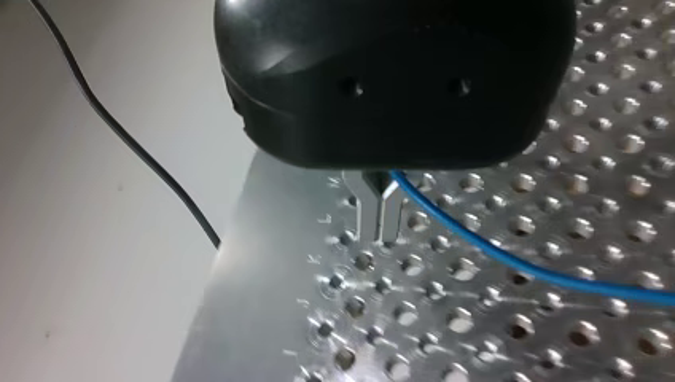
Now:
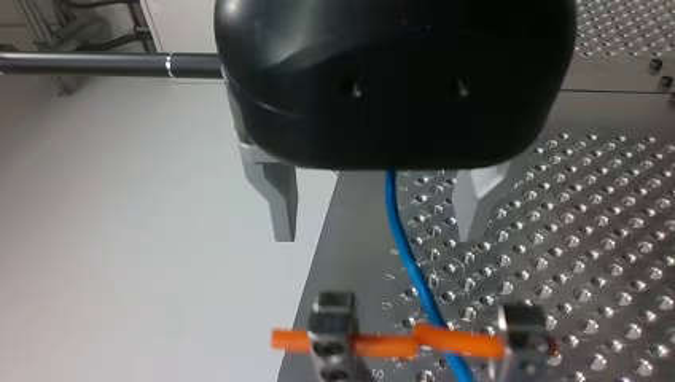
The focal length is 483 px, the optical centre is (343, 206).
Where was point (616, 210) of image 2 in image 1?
out of view
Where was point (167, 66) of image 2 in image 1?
out of view
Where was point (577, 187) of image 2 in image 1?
out of view
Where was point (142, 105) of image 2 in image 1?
out of view
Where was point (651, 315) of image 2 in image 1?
out of view
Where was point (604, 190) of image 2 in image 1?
out of view
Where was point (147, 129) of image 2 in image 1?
out of view
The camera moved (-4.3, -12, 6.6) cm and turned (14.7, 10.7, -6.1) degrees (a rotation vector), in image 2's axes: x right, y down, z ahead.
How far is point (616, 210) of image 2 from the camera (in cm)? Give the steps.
Same point in image 1: out of view, so can't triangulate
Depth ≈ 30.9 cm
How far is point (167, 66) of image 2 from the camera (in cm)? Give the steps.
Same point in image 1: out of view, so can't triangulate
Depth ≈ 59.3 cm
